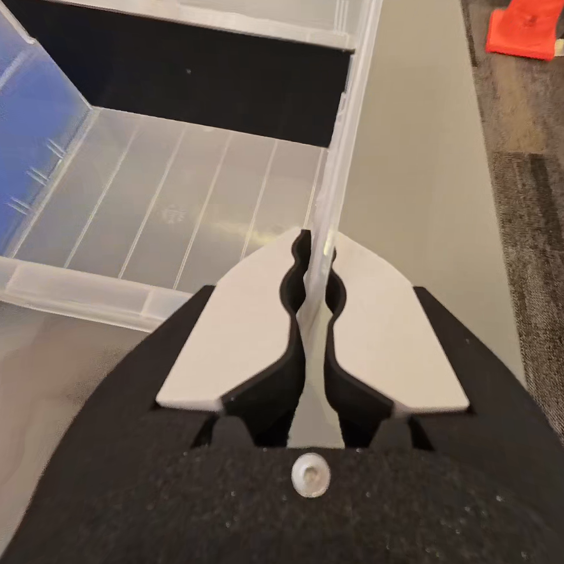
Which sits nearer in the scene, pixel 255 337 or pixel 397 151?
pixel 255 337

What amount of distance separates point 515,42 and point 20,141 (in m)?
1.897

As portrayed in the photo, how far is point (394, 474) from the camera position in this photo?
1.97 inches

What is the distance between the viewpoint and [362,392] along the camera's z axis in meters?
0.067

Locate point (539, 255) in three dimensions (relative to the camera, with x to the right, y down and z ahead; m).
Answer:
(0.850, -0.087, 0.940)

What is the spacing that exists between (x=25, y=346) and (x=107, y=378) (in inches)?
10.76

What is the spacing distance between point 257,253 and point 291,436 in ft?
0.577

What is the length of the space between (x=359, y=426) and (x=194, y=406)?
0.121 ft

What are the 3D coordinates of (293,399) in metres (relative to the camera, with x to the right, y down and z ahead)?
(0.003, 0.028, 0.078)

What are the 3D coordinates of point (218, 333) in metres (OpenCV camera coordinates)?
(-0.015, 0.013, 0.082)

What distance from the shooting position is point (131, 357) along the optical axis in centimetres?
7.8

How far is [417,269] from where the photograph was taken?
10.61 inches

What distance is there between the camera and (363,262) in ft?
0.334

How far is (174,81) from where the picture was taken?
0.200 meters

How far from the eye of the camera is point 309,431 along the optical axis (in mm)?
235

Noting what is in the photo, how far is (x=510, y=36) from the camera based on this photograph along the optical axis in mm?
1249

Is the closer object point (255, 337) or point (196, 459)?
point (196, 459)

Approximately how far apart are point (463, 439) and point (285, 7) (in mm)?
329

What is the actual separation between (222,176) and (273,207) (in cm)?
4.4

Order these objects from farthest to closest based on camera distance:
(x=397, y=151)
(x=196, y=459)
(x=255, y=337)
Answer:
1. (x=397, y=151)
2. (x=255, y=337)
3. (x=196, y=459)

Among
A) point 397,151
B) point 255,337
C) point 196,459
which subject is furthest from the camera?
point 397,151

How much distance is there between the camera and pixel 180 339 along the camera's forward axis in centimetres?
8.1
